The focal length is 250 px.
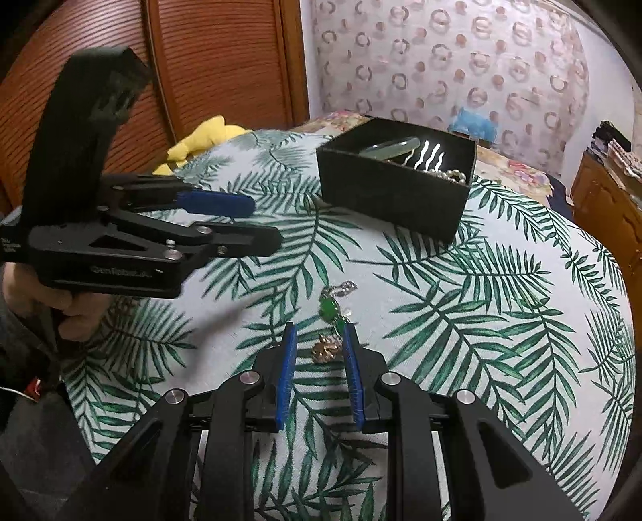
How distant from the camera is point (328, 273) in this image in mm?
176

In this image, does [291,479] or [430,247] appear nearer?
[291,479]

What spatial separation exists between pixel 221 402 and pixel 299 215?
7.34 inches

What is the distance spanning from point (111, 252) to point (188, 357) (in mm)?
95

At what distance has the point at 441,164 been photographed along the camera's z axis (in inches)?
9.18

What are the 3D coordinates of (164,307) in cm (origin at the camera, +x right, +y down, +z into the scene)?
(-12.4, 2.9, 16.7)

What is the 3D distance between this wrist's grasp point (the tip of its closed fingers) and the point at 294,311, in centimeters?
3.5

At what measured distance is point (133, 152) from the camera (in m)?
0.647

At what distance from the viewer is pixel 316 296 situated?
0.539ft

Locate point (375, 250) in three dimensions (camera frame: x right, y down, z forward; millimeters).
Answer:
(42, -15, 187)

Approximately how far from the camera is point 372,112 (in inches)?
70.85

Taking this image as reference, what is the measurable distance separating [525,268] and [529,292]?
2.7 centimetres

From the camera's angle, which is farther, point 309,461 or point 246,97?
point 246,97

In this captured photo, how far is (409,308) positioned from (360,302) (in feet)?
0.107

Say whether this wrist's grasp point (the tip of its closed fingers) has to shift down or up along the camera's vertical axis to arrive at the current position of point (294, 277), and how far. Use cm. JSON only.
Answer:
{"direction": "up", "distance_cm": 3.2}

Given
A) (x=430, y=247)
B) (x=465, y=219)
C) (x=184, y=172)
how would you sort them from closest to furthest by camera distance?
(x=430, y=247)
(x=465, y=219)
(x=184, y=172)

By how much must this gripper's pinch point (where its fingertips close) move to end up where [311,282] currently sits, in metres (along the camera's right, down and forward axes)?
(-0.007, -0.028, 0.043)

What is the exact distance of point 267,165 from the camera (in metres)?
0.305

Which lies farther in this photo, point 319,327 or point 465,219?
point 465,219

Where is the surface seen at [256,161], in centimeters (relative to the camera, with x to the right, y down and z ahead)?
(-9.1, -15.6, 32.2)

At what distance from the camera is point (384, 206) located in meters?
0.197

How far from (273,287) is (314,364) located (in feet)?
0.210

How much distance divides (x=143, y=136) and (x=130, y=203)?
88.4 cm

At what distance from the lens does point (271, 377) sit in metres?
0.078

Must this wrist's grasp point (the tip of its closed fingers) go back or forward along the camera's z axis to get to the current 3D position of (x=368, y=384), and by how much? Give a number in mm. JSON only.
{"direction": "back", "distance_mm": 49}

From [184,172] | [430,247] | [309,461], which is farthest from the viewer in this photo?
[184,172]

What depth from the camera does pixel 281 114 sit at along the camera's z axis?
1.175 metres
